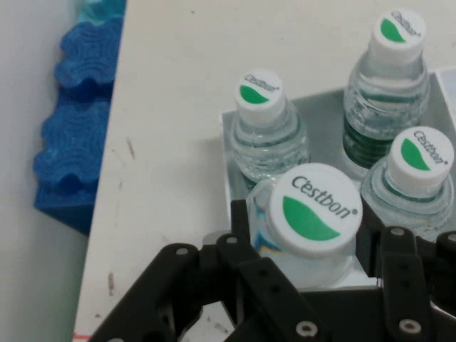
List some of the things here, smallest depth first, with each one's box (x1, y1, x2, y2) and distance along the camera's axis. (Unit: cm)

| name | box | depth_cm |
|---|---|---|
| gray plastic tray | [222, 71, 456, 207] | 41.7 |
| blue plastic block | [33, 95, 110, 234] | 56.4 |
| blue plastic block | [54, 19, 123, 102] | 62.7 |

